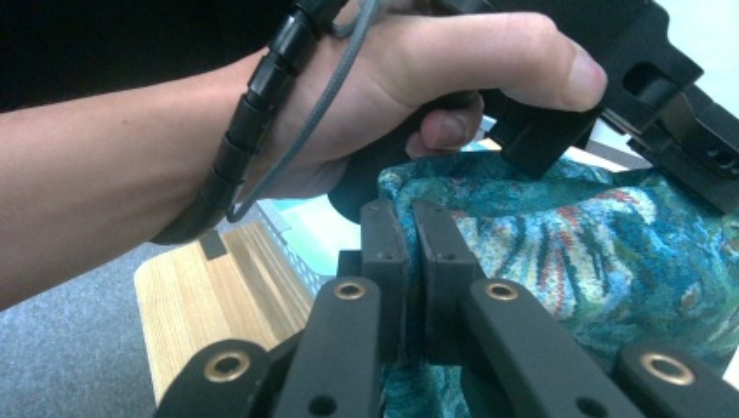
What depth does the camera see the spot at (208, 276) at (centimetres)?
36.8
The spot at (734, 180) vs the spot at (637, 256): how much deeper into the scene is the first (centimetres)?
2.5
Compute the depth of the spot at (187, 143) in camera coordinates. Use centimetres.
11.5
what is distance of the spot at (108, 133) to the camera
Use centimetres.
10.8
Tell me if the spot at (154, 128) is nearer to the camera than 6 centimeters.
No
